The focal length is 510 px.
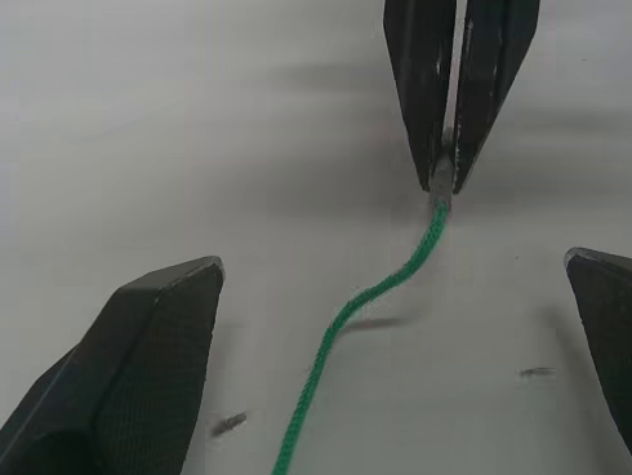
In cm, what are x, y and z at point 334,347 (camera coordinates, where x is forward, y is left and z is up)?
(10.5, -0.4, -2.3)

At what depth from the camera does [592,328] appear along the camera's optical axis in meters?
0.087

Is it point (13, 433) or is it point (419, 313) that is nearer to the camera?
point (13, 433)

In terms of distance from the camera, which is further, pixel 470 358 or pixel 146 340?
pixel 470 358

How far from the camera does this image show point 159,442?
7.3cm

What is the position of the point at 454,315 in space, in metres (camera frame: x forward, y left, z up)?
(0.107, -0.030, -0.017)

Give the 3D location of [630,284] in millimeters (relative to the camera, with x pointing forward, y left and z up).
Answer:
(74, -47, -7)

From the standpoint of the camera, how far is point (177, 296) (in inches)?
3.13

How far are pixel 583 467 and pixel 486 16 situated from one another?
0.086 m

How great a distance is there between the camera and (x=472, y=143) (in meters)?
0.107

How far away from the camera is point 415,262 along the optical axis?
0.115 m

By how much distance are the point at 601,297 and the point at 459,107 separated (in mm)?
47

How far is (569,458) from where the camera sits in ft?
0.282

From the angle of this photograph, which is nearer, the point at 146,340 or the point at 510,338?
the point at 146,340

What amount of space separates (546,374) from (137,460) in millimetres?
74

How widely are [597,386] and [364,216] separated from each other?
6.2cm

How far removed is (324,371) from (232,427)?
20 mm

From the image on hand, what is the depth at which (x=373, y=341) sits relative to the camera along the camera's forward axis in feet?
0.346

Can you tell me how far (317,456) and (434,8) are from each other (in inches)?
3.57

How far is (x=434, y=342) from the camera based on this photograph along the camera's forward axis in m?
0.104

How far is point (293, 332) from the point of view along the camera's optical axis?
108 millimetres
